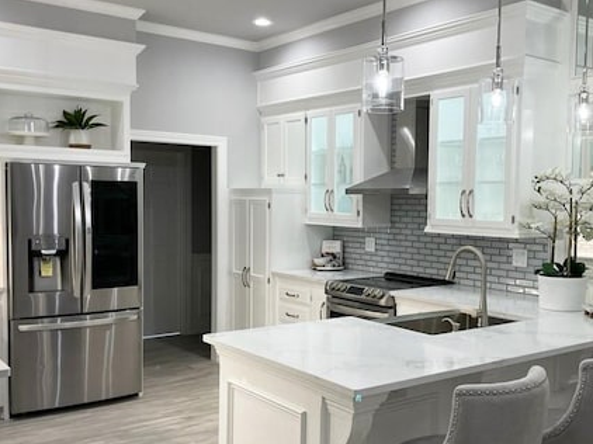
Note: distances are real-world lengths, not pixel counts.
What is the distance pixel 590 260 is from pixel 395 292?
1265 millimetres

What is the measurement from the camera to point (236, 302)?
6272 millimetres

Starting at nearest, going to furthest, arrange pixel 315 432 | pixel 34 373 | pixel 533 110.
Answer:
1. pixel 315 432
2. pixel 533 110
3. pixel 34 373

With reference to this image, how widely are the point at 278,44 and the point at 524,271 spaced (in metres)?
3.14

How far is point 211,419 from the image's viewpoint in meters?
4.72

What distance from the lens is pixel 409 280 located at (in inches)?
203

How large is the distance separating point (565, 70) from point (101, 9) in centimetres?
347

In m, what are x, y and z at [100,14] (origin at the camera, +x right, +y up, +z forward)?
(-1.50, 1.59, 5.41)

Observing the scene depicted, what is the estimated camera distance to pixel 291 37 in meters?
6.02

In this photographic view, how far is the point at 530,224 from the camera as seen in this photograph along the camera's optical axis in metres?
3.96

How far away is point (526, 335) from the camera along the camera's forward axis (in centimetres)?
291

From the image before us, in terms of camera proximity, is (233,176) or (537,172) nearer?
(537,172)

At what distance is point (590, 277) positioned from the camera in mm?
3925

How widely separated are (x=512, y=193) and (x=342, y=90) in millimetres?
1891

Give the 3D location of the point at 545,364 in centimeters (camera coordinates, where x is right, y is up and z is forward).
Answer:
(118, -68, 308)

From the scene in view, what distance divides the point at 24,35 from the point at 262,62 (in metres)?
2.14

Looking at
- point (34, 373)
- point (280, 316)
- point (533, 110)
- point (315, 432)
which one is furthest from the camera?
point (280, 316)

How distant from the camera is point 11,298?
4744 mm

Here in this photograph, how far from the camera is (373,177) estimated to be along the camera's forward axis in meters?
5.32

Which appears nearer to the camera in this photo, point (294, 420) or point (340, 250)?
point (294, 420)

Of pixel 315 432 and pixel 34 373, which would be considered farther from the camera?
pixel 34 373

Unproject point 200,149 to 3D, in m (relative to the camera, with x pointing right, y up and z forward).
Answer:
(-1.07, 0.81, 7.75)

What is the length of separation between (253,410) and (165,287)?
5.13m
